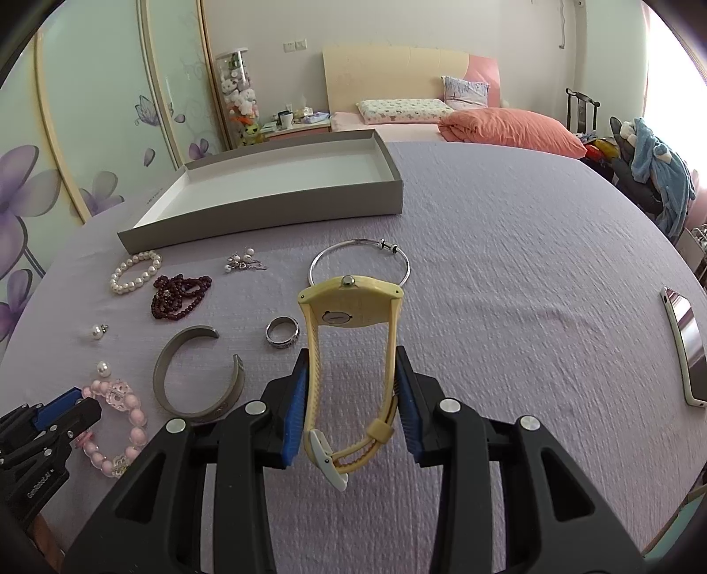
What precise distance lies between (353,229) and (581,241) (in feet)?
0.789

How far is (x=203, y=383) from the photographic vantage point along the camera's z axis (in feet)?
0.466

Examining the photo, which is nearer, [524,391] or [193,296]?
[524,391]

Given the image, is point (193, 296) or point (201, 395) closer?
point (201, 395)

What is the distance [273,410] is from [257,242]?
0.186m

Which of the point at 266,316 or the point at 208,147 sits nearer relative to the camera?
the point at 266,316

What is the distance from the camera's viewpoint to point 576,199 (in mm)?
269

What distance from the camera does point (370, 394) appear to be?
0.135 metres

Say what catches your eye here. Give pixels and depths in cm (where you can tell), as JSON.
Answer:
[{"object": "yellow watch", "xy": [349, 300], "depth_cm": 11.7}, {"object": "bracelet", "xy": [137, 415]}, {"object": "phone", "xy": [685, 345]}]

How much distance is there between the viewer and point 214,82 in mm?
1480

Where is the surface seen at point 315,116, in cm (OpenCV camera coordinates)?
(-27.9, -126.9, 173.2)

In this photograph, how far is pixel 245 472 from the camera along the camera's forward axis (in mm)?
51

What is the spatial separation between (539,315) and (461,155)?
305 mm

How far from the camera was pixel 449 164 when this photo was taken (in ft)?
1.097

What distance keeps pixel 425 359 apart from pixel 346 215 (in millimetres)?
150

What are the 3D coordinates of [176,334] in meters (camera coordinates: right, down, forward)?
(-0.131, 0.035, 0.169)

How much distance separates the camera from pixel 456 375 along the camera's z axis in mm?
136

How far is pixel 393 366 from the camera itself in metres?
0.105
